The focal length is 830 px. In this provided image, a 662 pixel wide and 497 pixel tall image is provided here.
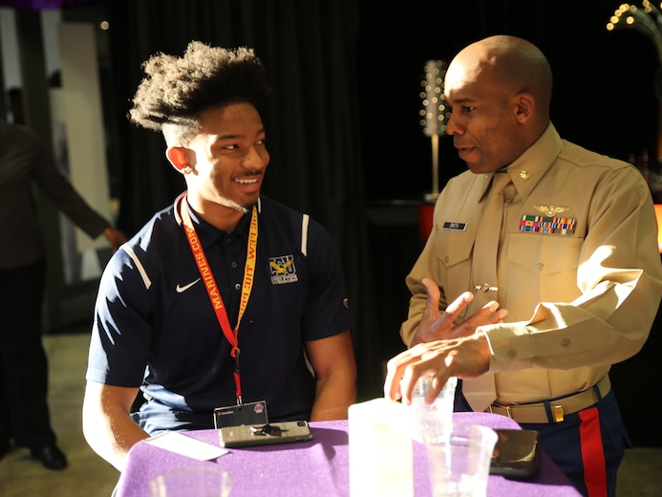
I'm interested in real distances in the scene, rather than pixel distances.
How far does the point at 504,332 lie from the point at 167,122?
3.52 ft

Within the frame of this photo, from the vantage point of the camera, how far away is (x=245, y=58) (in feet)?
7.31

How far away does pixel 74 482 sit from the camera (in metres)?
3.54

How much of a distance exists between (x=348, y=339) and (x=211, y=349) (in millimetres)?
388

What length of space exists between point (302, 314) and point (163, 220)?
44cm

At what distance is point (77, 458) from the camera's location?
3.80 metres

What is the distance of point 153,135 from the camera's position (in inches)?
153

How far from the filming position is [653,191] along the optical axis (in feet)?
12.0

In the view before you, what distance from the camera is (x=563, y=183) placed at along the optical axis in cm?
194

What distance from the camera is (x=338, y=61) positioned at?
160 inches

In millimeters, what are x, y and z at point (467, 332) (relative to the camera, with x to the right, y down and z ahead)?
(295, 181, 1798)

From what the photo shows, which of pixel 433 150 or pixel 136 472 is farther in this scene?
pixel 433 150

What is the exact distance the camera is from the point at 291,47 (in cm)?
400

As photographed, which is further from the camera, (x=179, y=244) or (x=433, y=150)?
(x=433, y=150)

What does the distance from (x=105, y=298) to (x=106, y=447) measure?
36 cm

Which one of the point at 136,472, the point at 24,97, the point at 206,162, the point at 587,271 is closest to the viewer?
the point at 136,472

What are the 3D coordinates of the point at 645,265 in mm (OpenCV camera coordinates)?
(669, 36, 1765)

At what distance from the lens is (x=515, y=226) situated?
6.48ft

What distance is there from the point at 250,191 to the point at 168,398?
22.1 inches

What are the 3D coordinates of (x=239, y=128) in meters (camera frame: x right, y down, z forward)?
(-0.23, -0.30, 2.12)

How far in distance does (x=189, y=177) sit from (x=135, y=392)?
0.57 metres

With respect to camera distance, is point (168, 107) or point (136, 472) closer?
point (136, 472)

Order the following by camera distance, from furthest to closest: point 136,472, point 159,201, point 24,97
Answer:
point 24,97 > point 159,201 > point 136,472
